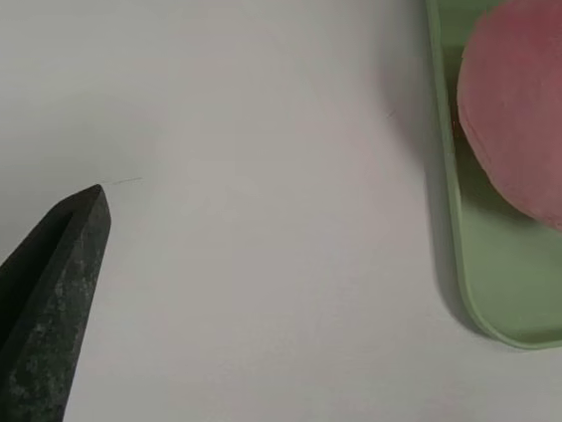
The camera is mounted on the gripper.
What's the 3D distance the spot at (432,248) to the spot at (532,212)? 5.4 cm
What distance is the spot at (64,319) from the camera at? 9.8 cm
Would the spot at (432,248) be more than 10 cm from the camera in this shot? yep
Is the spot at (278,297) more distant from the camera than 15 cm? yep
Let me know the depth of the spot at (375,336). 29.5 cm
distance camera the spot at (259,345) 28.5 cm
